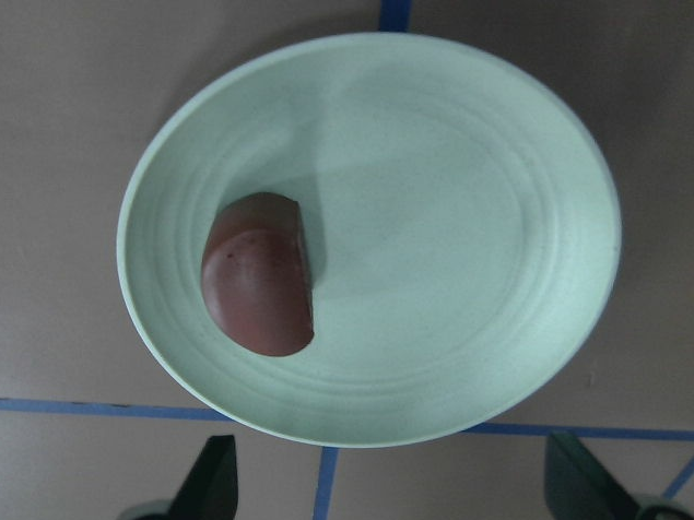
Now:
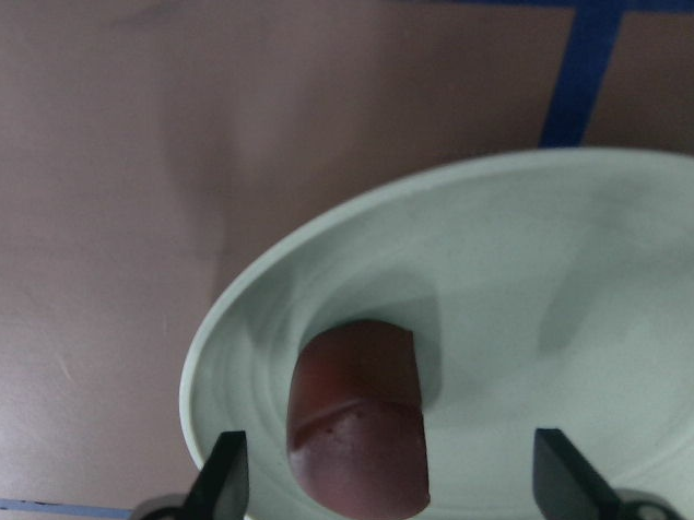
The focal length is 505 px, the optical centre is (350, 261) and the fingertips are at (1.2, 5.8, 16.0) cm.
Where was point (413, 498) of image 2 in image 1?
[298, 325]
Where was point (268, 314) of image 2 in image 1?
[186, 187]
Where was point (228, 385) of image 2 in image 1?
[158, 250]
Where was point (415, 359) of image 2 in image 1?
[303, 226]
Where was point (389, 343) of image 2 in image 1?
[279, 204]
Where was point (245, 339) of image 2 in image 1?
[169, 208]
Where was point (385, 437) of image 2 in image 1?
[271, 262]
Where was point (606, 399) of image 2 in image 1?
[452, 269]
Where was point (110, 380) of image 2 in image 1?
[60, 258]
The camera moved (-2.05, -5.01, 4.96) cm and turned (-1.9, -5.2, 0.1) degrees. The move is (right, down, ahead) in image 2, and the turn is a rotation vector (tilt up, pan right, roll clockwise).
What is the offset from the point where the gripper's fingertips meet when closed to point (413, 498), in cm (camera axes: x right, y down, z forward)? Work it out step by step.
Match in image 1: (298, 325)
Lens distortion: small
Corrected for the turn = (298, 325) rotated by (1.9, 5.2, -0.1) degrees = (344, 308)
Shift in y = 308 − 498 = -190 px
Pixels from centre = 308 − 261 = 47 px
Depth = (focal length × move down − pixels from centre × move ahead) ÷ shift = (505 × (-5.01) − 47 × 4.96) ÷ (-190) = (-2530.05 − 233.12) ÷ (-190) = -2763.17 ÷ (-190) = 14.5 cm
Right of the camera = (x − centre x) × depth ÷ focal length = (413 − 350) × 14.5 ÷ 505 = 1.8 cm
Down from the camera = (y − centre y) × depth ÷ focal length = (498 − 261) × 14.5 ÷ 505 = 6.8 cm
Offset = (right, down, depth) − fingertips = (1.8, 6.8, 14.5) − (1.2, 5.8, 16.0) = (0.6, 1.0, -1.5) cm
Between the fingers? yes
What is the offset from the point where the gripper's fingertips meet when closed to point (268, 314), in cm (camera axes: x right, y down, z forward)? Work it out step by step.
Match in image 1: (186, 187)
Lens distortion: small
Corrected for the turn = (186, 187) rotated by (1.9, 5.2, -0.1) degrees = (234, 172)
Shift in y = 172 − 314 = -142 px
Pixels from centre = 172 − 261 = -89 px
Depth = (focal length × move down − pixels from centre × move ahead) ÷ shift = (505 × (-5.01) − (-89) × 4.96) ÷ (-142) = (-2530.05 − (-441.44)) ÷ (-142) = -2088.61 ÷ (-142) = 14.7 cm
Right of the camera = (x − centre x) × depth ÷ focal length = (268 − 350) × 14.7 ÷ 505 = -2.4 cm
Down from the camera = (y − centre y) × depth ÷ focal length = (314 − 261) × 14.7 ÷ 505 = 1.5 cm
Offset = (right, down, depth) − fingertips = (-2.4, 1.5, 14.7) − (1.2, 5.8, 16.0) = (-3.6, -4.3, -1.3) cm
Between the fingers? no
